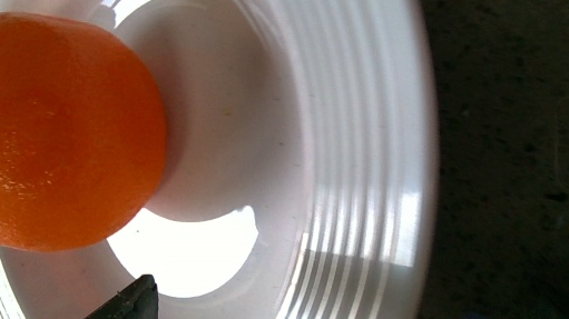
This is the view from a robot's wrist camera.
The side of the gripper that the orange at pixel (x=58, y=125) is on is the left.
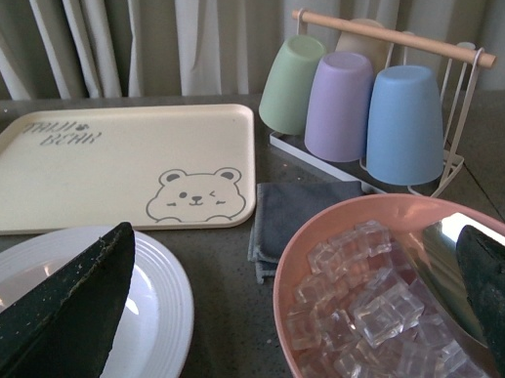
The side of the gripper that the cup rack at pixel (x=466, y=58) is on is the right.
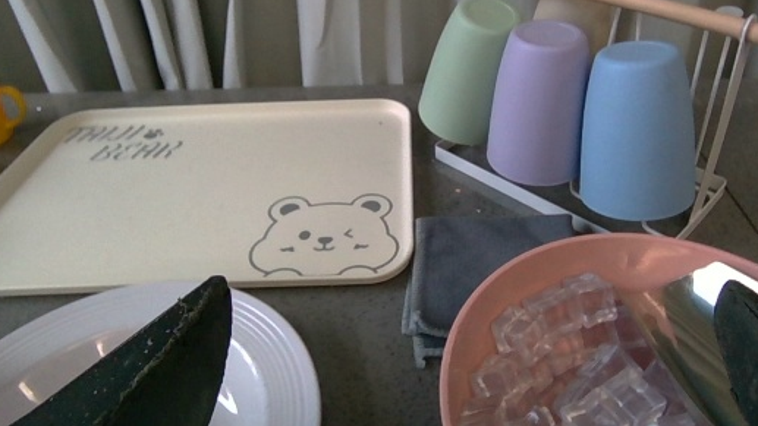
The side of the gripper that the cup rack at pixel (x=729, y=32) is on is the right.
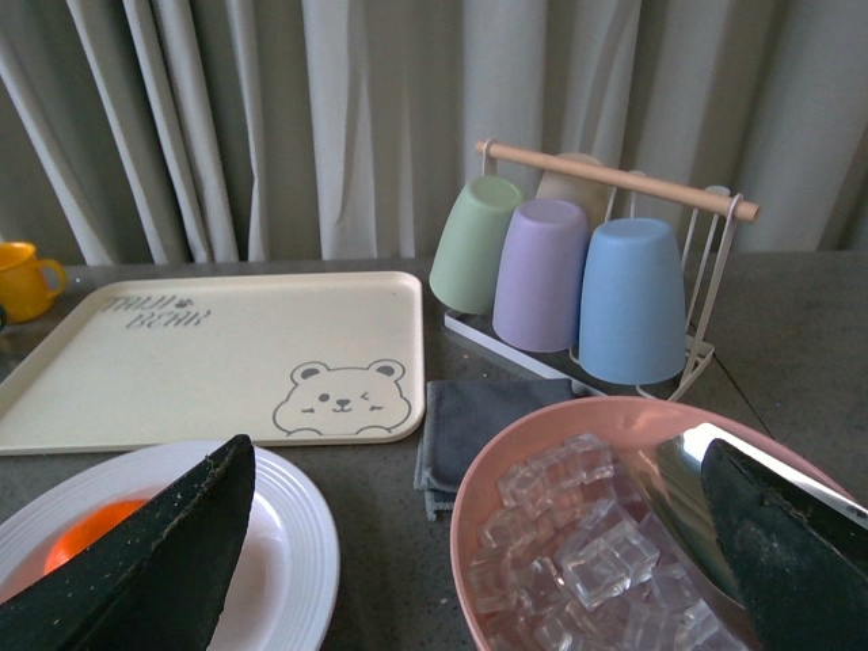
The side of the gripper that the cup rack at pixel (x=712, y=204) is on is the right.
